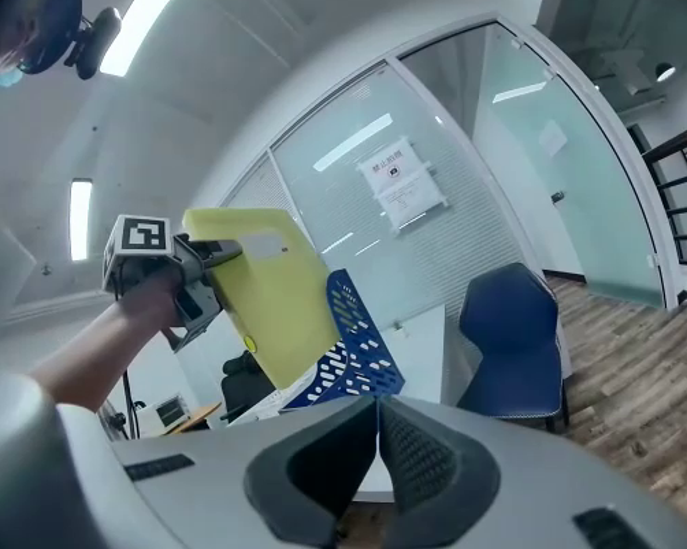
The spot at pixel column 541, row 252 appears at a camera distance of 1.711 m.
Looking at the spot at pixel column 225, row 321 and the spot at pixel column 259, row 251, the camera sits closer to the spot at pixel column 259, row 251.
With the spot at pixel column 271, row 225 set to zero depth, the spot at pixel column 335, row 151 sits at 0.845 m.
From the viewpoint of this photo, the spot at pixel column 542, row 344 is 0.565 m away.
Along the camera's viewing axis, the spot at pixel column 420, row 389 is 0.359 m out.
